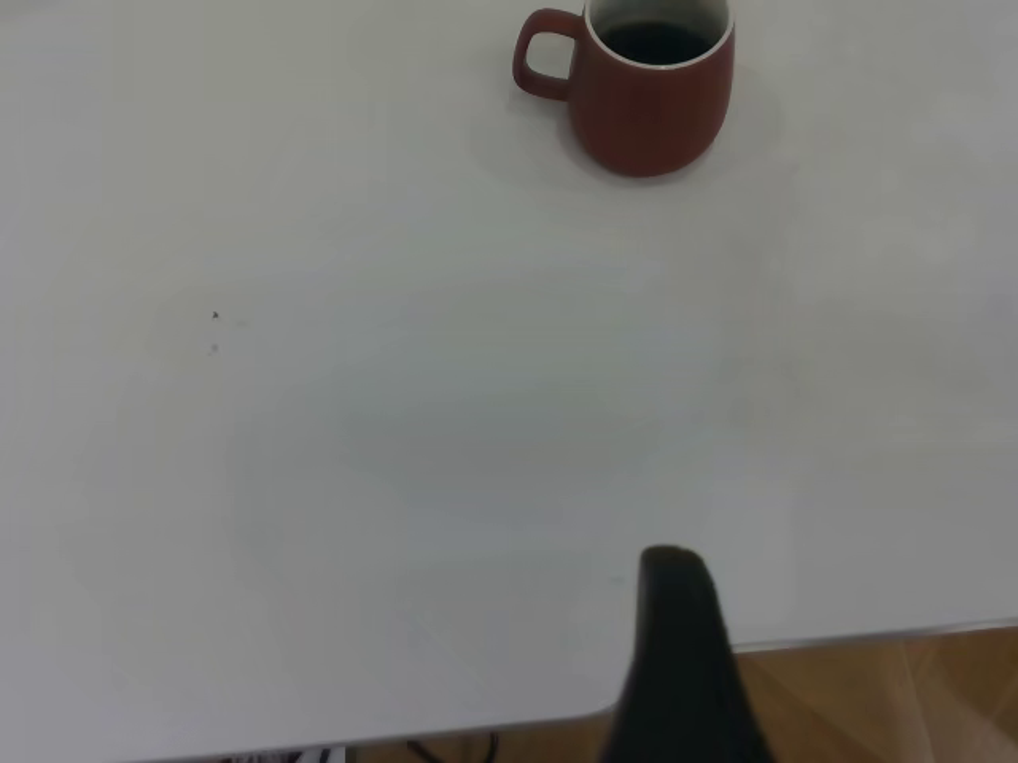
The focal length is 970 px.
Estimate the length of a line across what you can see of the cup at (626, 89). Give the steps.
True size ≈ 13.0 cm
Opposite edges: (522, 89), (730, 89)
Size in pixels = 730 − 522 = 208 px
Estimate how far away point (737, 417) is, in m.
0.520
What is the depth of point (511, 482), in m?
0.509
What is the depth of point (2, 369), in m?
0.551
